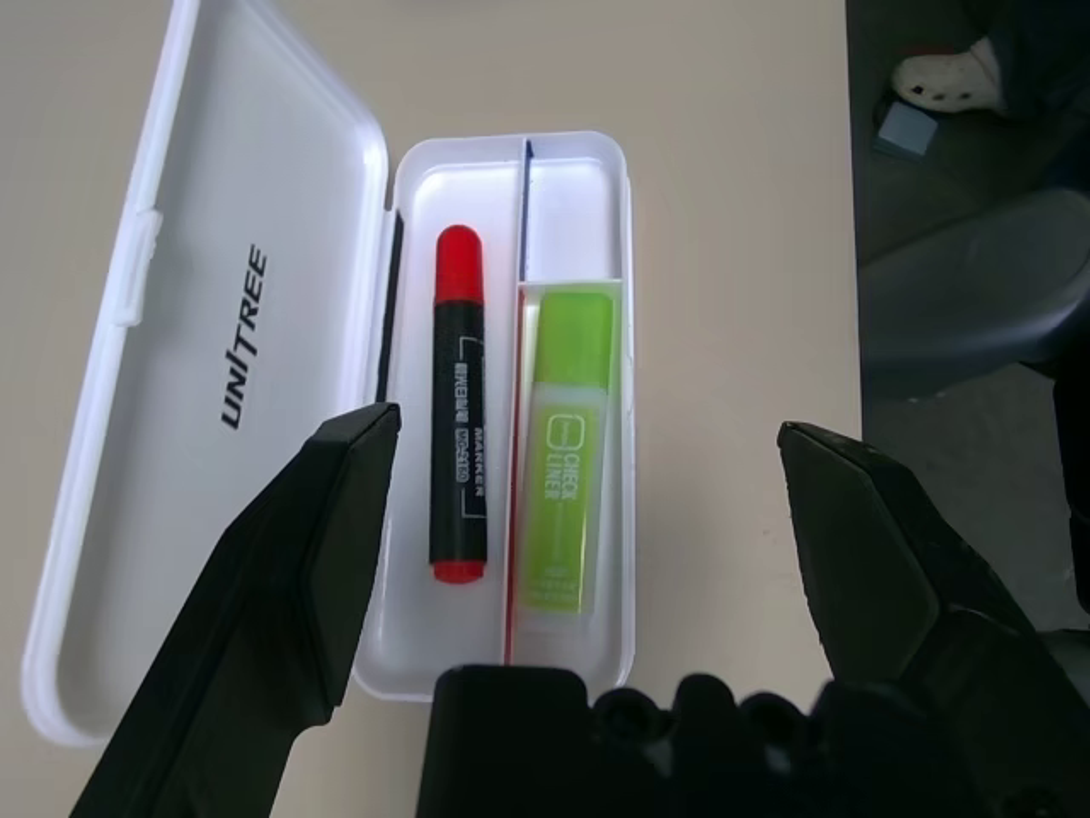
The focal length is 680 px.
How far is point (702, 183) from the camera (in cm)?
24.8
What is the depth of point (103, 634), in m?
0.14
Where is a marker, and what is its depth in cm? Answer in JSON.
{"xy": [460, 518], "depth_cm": 20.8}
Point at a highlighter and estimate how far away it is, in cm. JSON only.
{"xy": [573, 358], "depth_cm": 22.1}
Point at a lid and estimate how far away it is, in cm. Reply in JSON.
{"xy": [576, 319], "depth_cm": 22.5}
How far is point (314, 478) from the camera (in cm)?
9.2
